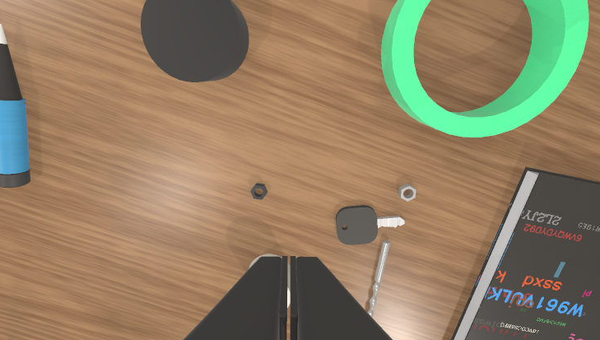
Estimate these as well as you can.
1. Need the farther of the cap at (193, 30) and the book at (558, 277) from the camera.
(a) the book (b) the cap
a
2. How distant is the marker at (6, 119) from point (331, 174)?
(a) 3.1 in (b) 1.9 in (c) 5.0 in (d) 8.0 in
d
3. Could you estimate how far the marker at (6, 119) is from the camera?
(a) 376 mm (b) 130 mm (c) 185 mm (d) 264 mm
c
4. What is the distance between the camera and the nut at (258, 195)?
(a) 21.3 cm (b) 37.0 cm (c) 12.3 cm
a
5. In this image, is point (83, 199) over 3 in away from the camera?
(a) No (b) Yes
b
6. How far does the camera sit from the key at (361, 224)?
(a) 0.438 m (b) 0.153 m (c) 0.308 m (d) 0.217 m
d
